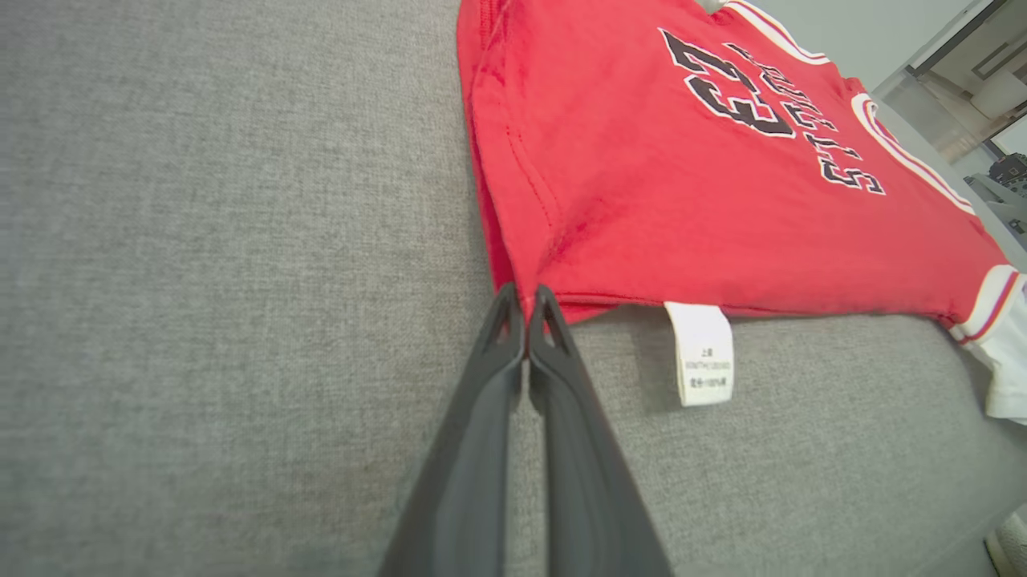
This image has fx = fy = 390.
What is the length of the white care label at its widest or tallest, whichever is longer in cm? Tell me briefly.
My estimate is 3.1 centimetres.
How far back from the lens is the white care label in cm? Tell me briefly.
I'd say 11.9 centimetres.
